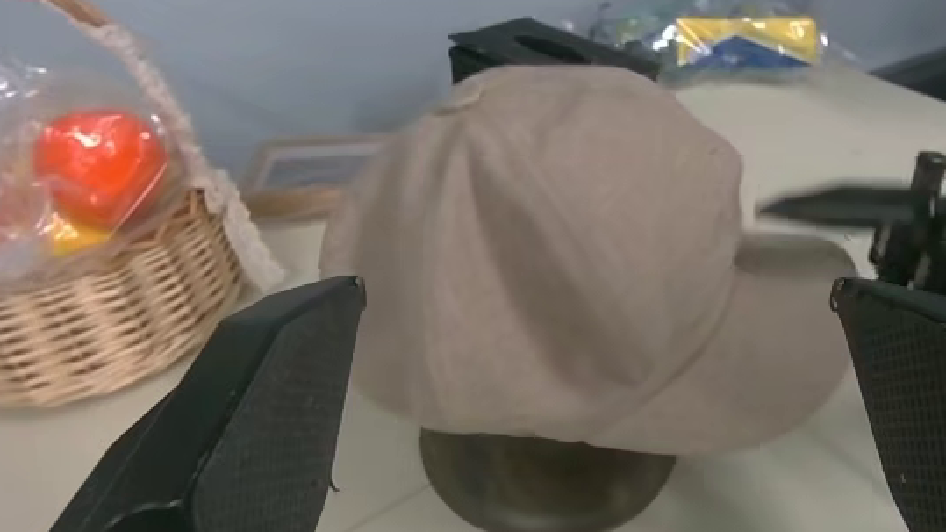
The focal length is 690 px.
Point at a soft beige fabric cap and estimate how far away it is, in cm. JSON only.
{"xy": [553, 257], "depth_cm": 25.4}
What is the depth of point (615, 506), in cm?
38.0
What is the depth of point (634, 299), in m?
0.258
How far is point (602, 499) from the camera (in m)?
0.380
